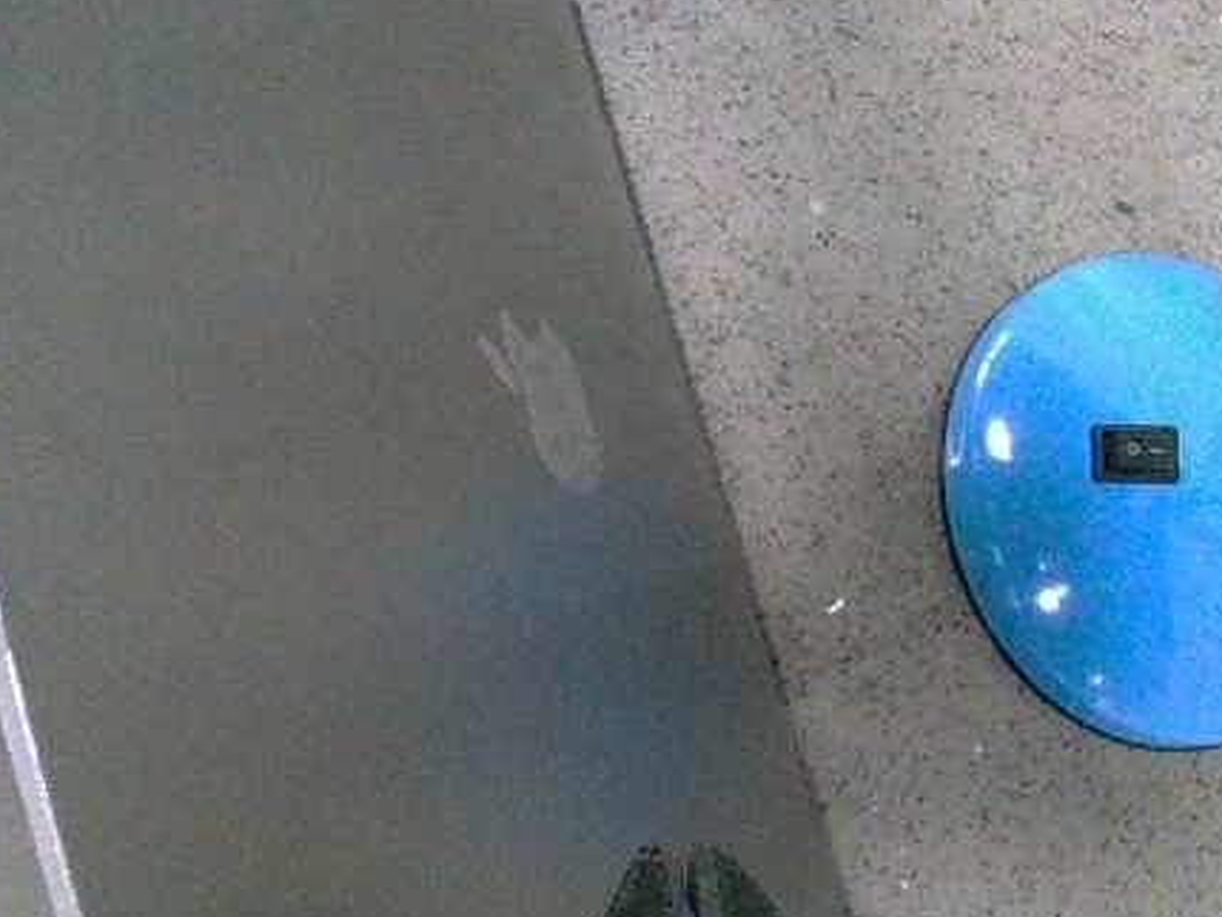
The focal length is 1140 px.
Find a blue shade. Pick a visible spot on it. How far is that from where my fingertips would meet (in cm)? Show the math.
Where the fingertips would meet: at (649, 883), depth ≈ 10.0 cm
Blue shade: at (1180, 613), depth ≈ 29.3 cm
Ahead = object depth - fingertip depth = 29.3 - 10.0 = 19.3 cm
Right of the fingertips ≈ 15.3 cm
Down from the fingertips ≈ -2.6 cm
Distance = sqrt(ahead^2 + right^2 + down^2) = sqrt(19.3^2 + 15.3^2 + (-2.6)^2) = 24.8 cm
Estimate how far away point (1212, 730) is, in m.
0.303
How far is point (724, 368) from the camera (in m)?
0.287
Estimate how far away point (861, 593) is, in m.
0.289
